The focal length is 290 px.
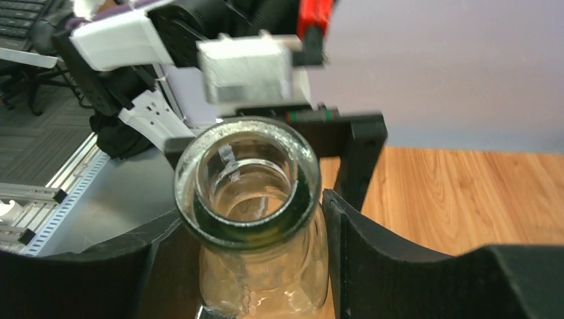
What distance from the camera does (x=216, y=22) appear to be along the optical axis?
240 mm

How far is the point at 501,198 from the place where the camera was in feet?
1.947

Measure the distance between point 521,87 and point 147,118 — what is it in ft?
2.428

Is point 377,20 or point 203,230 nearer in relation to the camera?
point 203,230

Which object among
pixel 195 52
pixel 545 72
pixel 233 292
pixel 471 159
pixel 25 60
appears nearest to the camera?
pixel 233 292

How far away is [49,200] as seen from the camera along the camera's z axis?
696 mm

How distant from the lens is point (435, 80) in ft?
2.055

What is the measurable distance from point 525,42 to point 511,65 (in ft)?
0.152

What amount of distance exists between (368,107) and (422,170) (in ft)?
0.640

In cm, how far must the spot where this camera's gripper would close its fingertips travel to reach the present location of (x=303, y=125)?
5.2

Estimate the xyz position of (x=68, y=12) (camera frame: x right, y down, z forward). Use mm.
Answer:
(-393, -271, 529)

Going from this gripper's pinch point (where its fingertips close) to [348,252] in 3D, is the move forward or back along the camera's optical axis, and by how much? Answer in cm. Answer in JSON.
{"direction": "back", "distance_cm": 6.2}

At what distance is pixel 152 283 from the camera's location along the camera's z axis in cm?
7.4

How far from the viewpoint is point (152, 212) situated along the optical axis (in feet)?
2.153

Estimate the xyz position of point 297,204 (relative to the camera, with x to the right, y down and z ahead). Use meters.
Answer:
(0.005, 0.013, 0.080)

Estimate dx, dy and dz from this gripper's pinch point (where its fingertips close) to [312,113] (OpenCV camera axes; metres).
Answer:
(0.027, -0.047, 0.031)

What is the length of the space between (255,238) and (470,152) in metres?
0.769

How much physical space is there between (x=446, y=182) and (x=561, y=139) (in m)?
0.314

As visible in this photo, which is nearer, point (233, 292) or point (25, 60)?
point (233, 292)

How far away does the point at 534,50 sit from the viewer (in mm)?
546

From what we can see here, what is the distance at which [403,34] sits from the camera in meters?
0.568

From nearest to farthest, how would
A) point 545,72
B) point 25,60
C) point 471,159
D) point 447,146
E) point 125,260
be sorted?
point 125,260 → point 25,60 → point 545,72 → point 471,159 → point 447,146

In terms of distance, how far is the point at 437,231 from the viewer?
0.560m

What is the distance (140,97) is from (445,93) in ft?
2.060

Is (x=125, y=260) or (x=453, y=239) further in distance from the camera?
(x=453, y=239)

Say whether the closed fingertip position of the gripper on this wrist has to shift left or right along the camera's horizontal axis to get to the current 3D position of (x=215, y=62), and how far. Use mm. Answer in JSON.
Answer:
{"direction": "left", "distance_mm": 23}

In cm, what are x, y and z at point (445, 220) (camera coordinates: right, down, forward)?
(33.7, 12.7, 57.4)
